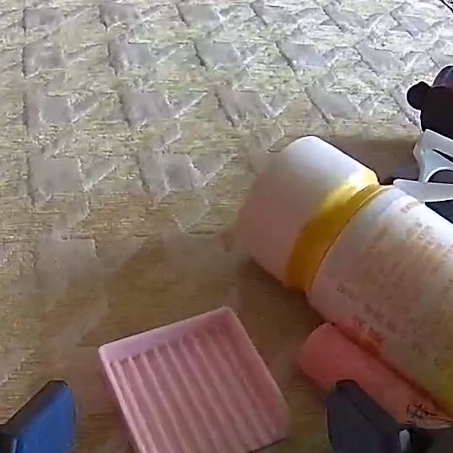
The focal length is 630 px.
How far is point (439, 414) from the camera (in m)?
0.159
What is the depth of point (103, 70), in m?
0.290
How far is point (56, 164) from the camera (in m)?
0.241
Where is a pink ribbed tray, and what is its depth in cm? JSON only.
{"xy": [197, 397], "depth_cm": 17.4}
